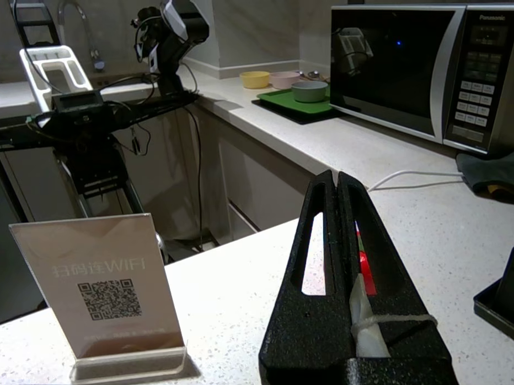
Input: Test: the QR-code sign width greater than 0.028 meters? (Y/N)
Output: Y
Input: What's the range from the camera to the QR-code sign? Give it in metres.
Output: 0.301 meters
